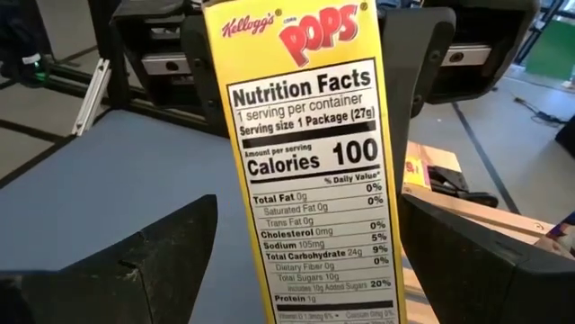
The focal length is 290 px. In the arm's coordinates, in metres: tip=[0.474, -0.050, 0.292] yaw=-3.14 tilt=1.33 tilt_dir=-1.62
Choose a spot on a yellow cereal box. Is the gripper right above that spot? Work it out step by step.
Yellow cereal box: at (298, 61)
Where the gripper would land: below the picture
Offset right in the picture ~ -0.019 m
Offset up in the picture ~ -0.009 m (as if seen from straight overhead; perspective puts the point's pixel above the landing spot)
Picture right, in the arm's axes = (cos(yaw), sin(yaw)) = (cos(-3.14), sin(-3.14)) = (-1.000, -0.002)
Picture up, in the arm's axes = (-sin(yaw), cos(yaw)) = (0.002, -1.000)
Move = offset right * picture right + offset up * picture up = -0.019 * (-1.000, -0.002) + (-0.009) * (0.002, -1.000) = (0.019, 0.009) m
Goal = tip + move = (0.474, -0.050) + (0.019, 0.009) = (0.493, -0.041) m
Distance to move = sqrt(0.019**2 + 0.009**2) = 0.021 m
Lined up (within 0.02 m)? 0.021 >= 0.02, so no
